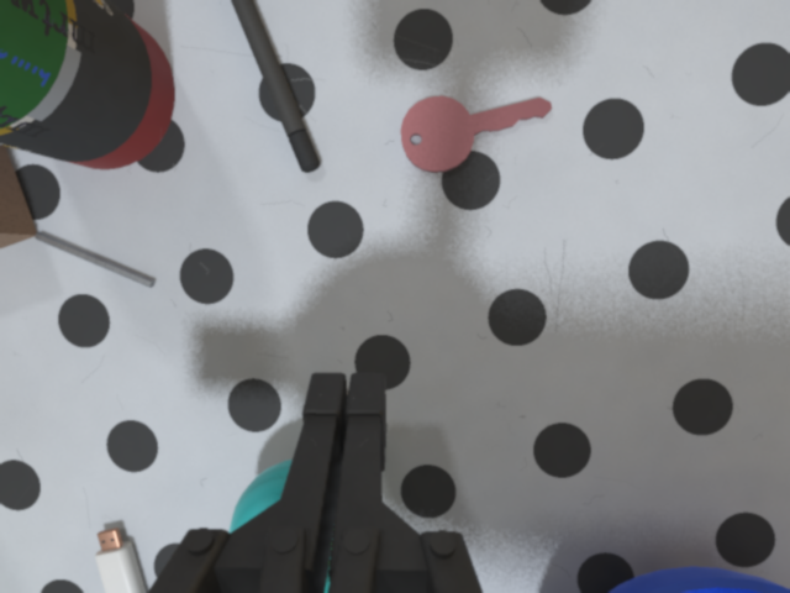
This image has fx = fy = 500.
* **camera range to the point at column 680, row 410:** 0.171 meters
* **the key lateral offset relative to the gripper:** right: 0.032 meters
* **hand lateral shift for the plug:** left: 0.089 meters
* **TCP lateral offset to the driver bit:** left: 0.096 meters
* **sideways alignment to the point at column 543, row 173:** right: 0.061 meters
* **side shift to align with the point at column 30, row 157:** left: 0.121 meters
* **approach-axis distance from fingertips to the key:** 0.071 meters
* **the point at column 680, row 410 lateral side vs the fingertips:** right
